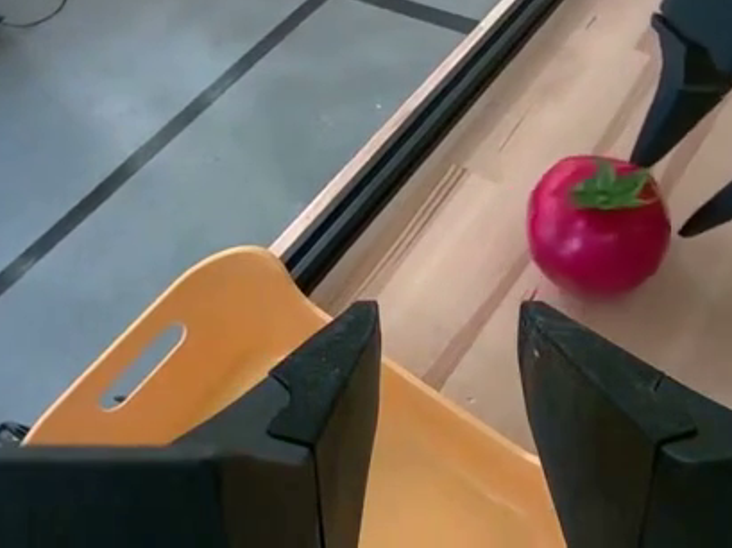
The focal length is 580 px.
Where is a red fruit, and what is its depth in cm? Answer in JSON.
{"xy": [596, 214], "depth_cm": 25.9}
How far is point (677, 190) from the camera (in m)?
0.328
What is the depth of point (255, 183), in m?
1.628
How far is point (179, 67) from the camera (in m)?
2.020
